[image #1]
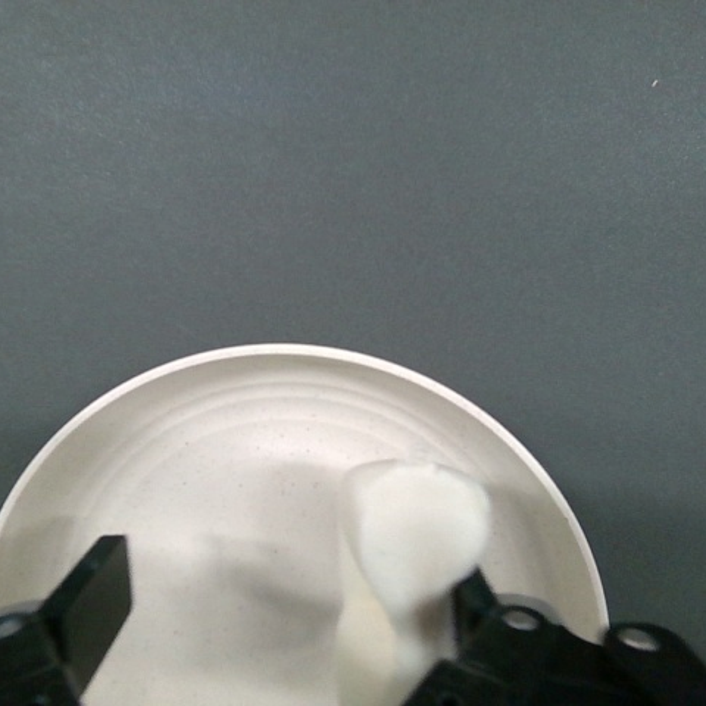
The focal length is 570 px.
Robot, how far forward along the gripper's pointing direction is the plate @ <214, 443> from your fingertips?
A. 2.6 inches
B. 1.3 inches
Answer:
B. 1.3 inches
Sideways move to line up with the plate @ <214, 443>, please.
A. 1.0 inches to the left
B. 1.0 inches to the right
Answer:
A. 1.0 inches to the left
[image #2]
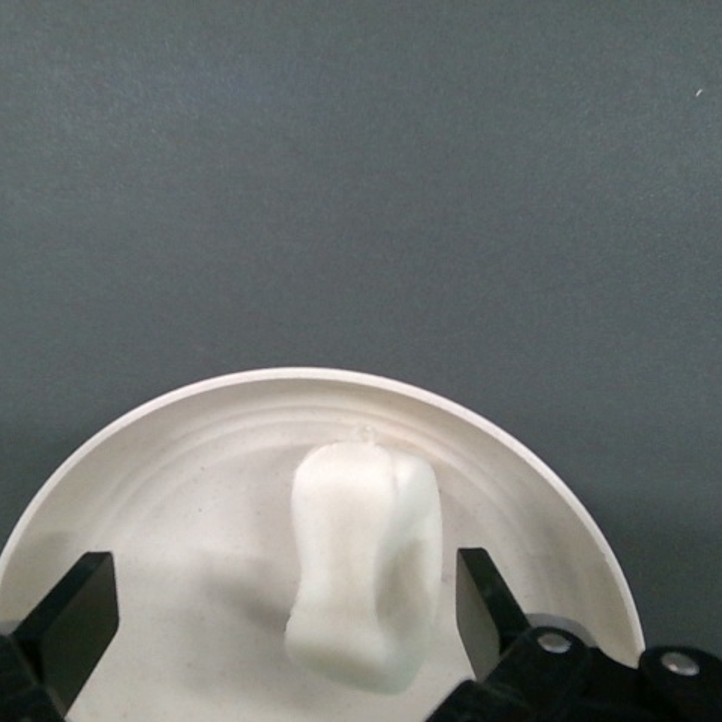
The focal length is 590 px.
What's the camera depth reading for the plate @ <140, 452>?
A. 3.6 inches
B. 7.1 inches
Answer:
B. 7.1 inches
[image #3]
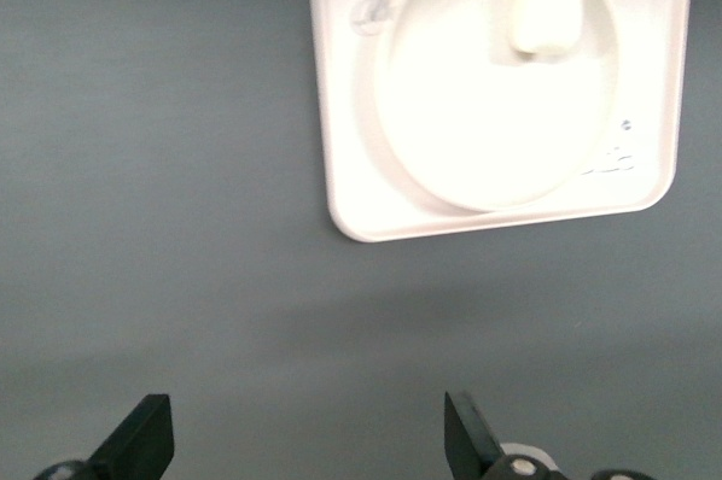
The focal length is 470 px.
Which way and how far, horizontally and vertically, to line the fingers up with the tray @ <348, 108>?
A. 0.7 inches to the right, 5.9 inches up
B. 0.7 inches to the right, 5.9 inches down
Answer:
A. 0.7 inches to the right, 5.9 inches up
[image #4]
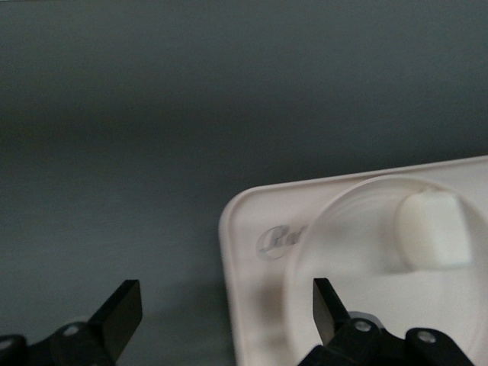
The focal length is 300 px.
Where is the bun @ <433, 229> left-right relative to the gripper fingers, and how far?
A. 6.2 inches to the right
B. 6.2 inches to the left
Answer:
A. 6.2 inches to the right
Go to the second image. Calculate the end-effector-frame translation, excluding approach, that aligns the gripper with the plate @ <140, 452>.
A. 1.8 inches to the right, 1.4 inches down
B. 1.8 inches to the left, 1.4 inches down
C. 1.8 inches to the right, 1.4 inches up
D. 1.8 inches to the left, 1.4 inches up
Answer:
D. 1.8 inches to the left, 1.4 inches up
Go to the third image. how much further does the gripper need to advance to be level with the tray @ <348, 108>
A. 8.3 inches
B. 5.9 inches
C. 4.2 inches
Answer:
A. 8.3 inches
